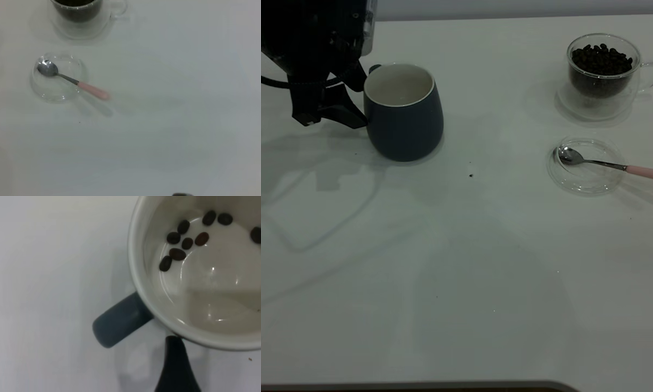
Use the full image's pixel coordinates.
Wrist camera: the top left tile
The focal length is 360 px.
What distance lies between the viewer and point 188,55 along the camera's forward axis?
57.8 cm

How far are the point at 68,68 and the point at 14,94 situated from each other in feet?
0.295

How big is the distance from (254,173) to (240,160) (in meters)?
0.022

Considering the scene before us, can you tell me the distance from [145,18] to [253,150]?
27.4 centimetres

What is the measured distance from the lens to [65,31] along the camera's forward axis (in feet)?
1.973

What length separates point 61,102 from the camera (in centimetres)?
53.2

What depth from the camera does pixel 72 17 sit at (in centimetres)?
56.6

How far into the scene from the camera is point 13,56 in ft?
1.882

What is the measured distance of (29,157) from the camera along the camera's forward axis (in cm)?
48.6

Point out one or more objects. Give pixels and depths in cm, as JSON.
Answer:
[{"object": "lid", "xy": [58, 89], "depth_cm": 54.3}, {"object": "spoon", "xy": [73, 81], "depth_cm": 55.0}]

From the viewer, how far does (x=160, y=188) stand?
46.6 centimetres

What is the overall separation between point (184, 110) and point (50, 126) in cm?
19.3

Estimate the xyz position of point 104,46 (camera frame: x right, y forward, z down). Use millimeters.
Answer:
(-42, 587, -82)

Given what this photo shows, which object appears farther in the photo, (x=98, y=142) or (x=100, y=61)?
(x=100, y=61)

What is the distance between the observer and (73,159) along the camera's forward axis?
486 mm

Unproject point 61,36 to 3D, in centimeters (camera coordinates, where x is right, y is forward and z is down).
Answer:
(-11.1, 59.6, -10.0)

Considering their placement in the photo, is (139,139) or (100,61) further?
(100,61)
